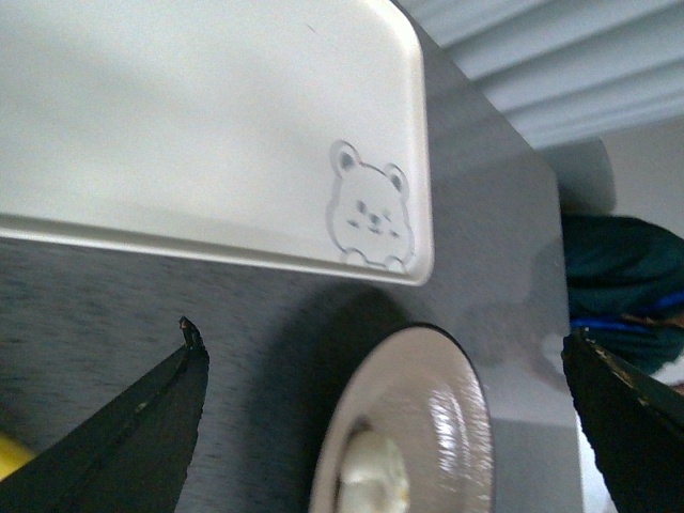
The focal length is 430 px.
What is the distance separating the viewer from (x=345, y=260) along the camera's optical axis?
315mm

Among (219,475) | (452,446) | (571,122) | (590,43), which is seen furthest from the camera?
(571,122)

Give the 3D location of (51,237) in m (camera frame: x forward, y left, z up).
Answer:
(0.160, 0.110, 0.009)

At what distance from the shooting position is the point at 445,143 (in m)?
0.480

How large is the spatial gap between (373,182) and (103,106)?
8.47 inches

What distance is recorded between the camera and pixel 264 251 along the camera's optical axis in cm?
25.6

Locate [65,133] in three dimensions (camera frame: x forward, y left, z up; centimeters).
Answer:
(18.1, 11.8, 5.6)

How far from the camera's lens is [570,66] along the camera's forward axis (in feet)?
1.764

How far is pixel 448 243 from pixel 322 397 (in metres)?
0.240

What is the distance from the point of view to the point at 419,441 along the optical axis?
32.0 cm

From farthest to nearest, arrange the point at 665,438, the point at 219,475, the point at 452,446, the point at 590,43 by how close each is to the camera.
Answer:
1. the point at 590,43
2. the point at 452,446
3. the point at 219,475
4. the point at 665,438

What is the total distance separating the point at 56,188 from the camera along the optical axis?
173 mm

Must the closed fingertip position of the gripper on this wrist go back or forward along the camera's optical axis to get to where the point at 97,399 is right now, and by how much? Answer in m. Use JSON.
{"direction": "forward", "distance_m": 0.067}

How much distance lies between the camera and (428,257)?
39.3cm

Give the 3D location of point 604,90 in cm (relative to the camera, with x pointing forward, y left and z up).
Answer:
(57.8, -36.0, 23.6)

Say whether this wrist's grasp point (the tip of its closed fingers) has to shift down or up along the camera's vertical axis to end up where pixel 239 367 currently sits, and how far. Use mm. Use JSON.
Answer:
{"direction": "down", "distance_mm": 35}

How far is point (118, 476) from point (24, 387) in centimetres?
11.6

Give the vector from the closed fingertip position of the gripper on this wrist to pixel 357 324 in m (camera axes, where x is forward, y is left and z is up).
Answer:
(0.208, -0.003, -0.023)

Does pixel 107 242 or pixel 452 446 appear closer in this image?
pixel 107 242

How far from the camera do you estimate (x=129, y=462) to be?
0.069 m

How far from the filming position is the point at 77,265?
0.172 meters

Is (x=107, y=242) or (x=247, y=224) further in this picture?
(x=247, y=224)

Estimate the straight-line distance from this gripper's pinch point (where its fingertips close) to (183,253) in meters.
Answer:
0.137

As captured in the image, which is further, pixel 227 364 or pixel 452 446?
pixel 452 446

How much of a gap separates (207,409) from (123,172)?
12.1 cm

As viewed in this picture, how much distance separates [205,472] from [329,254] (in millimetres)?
156

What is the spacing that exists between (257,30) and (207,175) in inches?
4.65
